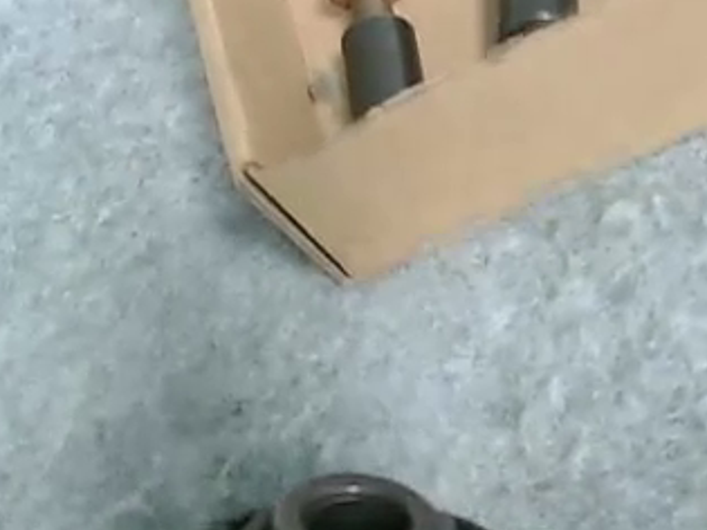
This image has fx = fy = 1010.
Query: What's the straight distance from pixel (393, 304) over to pixel (405, 124)?
Options: 10.7 cm | 5.0 cm
Result: 5.0 cm
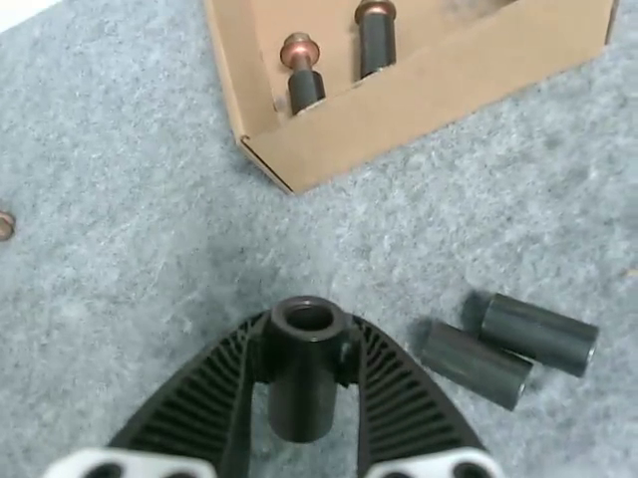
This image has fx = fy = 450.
Query: What's the straight distance from pixel (602, 396) over to pixel (546, 89)?
Options: 49.7 cm | 12.4 cm | 24.9 cm
Result: 12.4 cm
